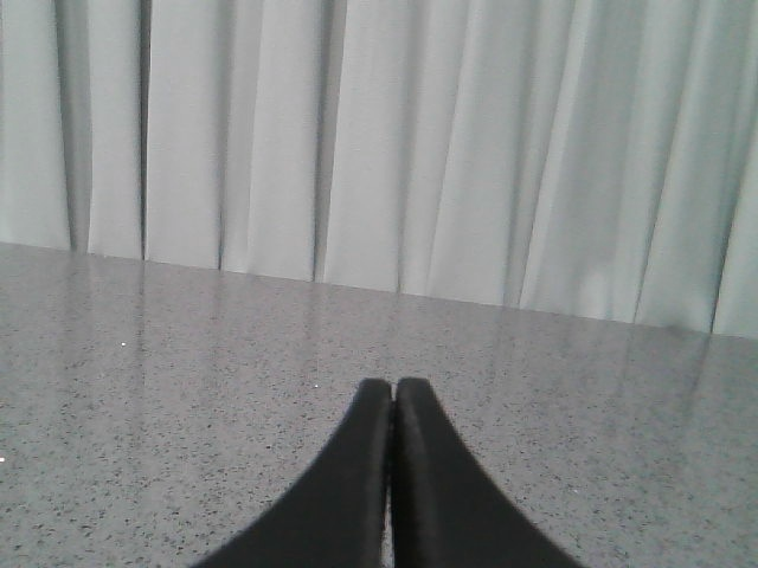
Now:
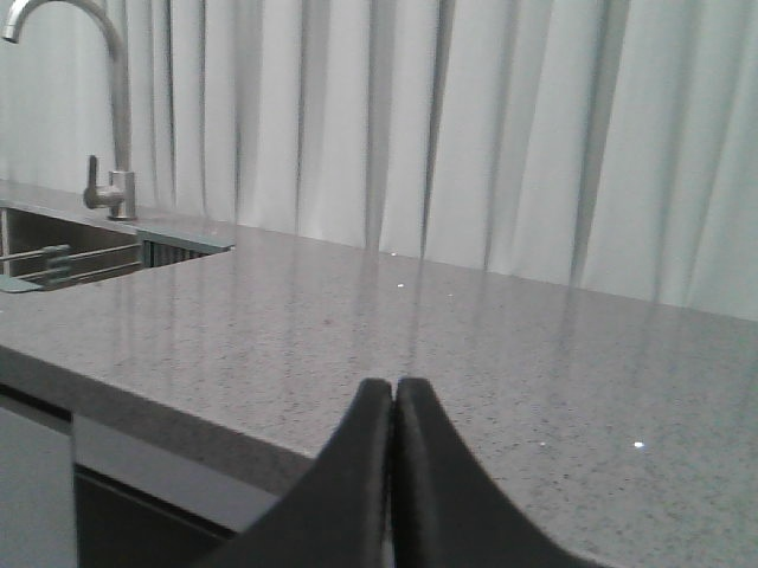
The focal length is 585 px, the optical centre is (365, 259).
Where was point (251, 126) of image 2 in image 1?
out of view
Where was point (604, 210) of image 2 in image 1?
[340, 218]
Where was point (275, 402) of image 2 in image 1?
out of view
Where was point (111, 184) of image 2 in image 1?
out of view
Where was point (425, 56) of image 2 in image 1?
[120, 33]
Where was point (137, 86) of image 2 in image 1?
out of view
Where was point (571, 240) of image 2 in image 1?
[308, 254]
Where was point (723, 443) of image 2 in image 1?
hidden
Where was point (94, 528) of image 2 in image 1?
out of view
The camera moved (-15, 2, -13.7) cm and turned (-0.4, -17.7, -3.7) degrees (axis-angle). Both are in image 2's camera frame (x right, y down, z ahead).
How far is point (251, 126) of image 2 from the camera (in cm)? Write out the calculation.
Same point in image 1: out of view, so can't triangulate
Depth by eye ≈ 114.6 cm
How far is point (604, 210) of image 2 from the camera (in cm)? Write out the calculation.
Same point in image 1: (340, 218)
Lens distortion: small
With the camera's turn undone = (340, 218) rotated by (0.4, 17.7, 3.7) degrees = (527, 217)
Parallax in x = 527 - 604 = -77 px
Pixels from centre = 527 - 365 = 162 px
Depth = (focal length · move right - pixels from centre · move ahead) / parallax = (585 · (-15) - 162 · (-13.7)) / (-77) = (-8775 - (-2219.4)) / (-77) = -6555.6 / (-77) = 85.1 cm
